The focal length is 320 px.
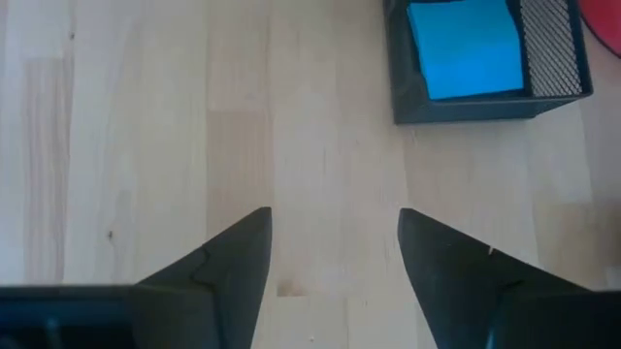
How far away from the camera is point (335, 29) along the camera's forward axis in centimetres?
23.4

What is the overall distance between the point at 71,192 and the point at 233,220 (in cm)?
11.1

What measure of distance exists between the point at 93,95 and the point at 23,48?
0.061m

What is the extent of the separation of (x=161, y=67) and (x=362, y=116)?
14.8 centimetres

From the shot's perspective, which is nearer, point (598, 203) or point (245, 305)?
point (245, 305)

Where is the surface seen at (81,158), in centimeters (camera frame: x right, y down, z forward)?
(-15.7, -1.0, 21.4)

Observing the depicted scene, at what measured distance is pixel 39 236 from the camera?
8.16 inches

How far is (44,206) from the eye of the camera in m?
0.209

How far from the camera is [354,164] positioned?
0.732 feet

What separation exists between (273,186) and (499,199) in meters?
0.163

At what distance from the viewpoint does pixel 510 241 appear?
0.222 metres

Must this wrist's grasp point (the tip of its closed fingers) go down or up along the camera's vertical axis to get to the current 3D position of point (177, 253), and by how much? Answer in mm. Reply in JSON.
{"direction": "down", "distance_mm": 35}

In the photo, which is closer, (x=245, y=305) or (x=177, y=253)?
(x=245, y=305)

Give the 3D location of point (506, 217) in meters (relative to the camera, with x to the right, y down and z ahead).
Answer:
(0.141, 0.032, 0.224)

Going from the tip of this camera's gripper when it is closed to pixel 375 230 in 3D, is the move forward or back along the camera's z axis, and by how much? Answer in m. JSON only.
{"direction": "forward", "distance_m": 0.109}

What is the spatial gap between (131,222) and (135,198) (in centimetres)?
1.6

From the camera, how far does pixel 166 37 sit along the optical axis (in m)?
0.227

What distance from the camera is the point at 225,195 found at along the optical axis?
0.709 ft

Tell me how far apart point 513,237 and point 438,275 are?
0.604 ft

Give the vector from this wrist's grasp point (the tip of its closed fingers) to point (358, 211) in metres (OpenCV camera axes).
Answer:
(0.023, 0.008, 0.110)

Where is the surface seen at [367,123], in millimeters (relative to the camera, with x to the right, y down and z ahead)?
(41, -36, 227)

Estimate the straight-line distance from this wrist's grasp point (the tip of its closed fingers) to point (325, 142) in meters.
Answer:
0.121

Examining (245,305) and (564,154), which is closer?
(245,305)

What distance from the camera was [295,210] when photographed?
21.7 centimetres

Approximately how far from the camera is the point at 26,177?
21.1cm
